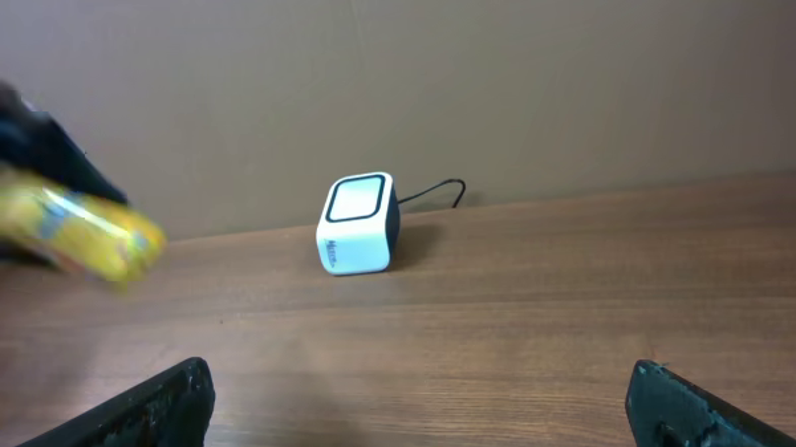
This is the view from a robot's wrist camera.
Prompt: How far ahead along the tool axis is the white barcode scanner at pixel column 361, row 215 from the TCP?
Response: 409 mm

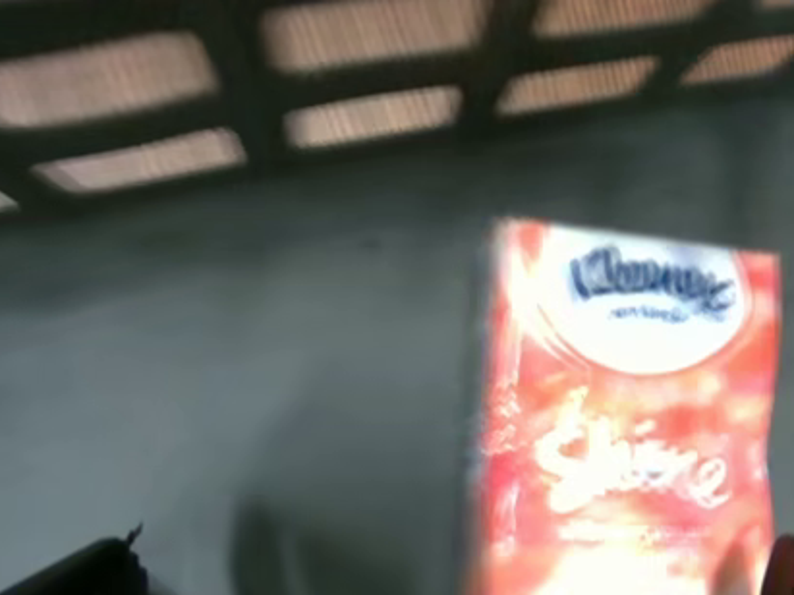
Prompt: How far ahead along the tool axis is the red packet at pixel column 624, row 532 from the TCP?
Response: 10 mm

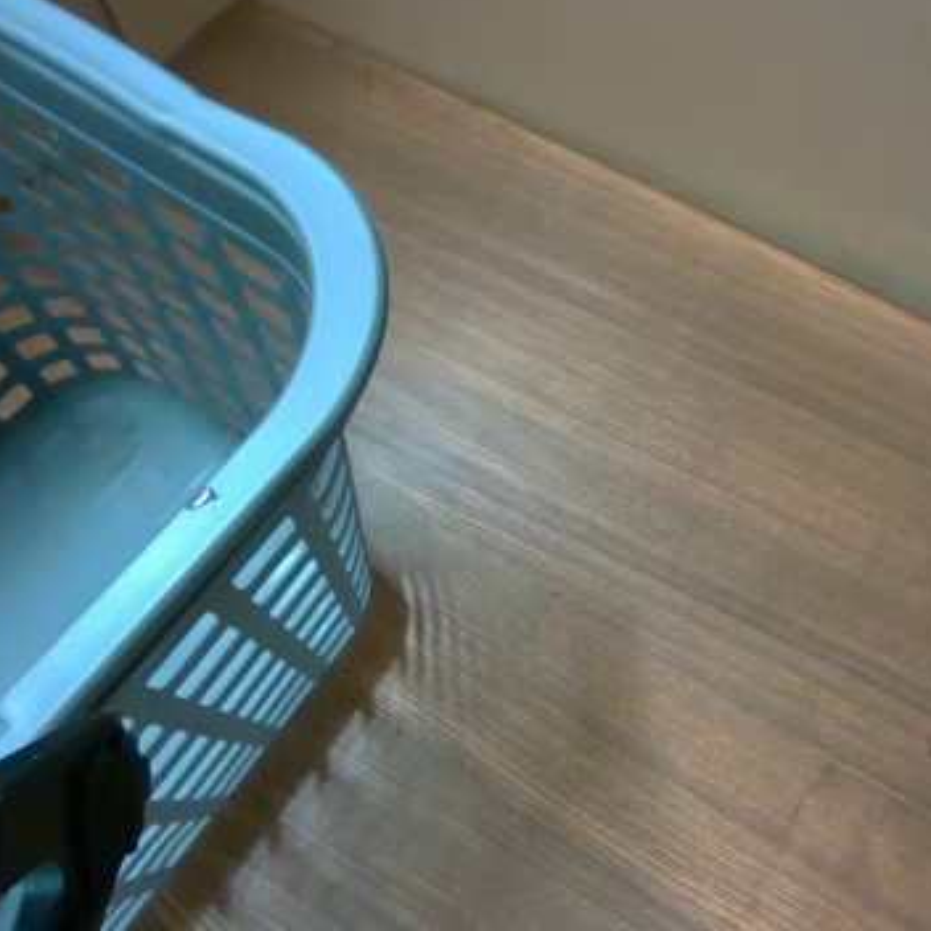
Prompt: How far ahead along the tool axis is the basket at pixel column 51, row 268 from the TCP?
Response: 338 mm

